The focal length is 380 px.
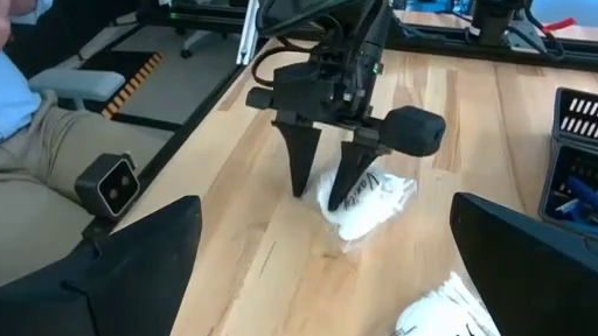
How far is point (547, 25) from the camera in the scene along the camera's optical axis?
2.055 ft

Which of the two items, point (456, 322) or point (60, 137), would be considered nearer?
point (456, 322)

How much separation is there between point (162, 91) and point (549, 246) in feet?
7.597

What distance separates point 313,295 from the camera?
1.024 feet

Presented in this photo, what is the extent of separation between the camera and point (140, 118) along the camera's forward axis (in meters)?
1.988

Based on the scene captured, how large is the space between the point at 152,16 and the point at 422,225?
25.26 inches

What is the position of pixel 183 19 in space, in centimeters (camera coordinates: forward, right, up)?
(72.4, -22.2, 28.8)

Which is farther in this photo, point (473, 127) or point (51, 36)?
point (51, 36)

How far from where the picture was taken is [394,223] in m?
0.364

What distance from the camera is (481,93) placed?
1.734 ft

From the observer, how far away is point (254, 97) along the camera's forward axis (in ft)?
1.242

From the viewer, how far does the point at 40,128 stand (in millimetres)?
763

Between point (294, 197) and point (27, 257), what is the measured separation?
1.593ft

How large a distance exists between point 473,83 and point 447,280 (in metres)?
0.341

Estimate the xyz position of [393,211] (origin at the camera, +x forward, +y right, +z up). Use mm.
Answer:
(364, 89, -41)

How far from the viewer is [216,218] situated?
14.70 inches

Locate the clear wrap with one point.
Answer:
[362,205]

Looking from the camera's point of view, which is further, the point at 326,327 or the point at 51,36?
the point at 51,36
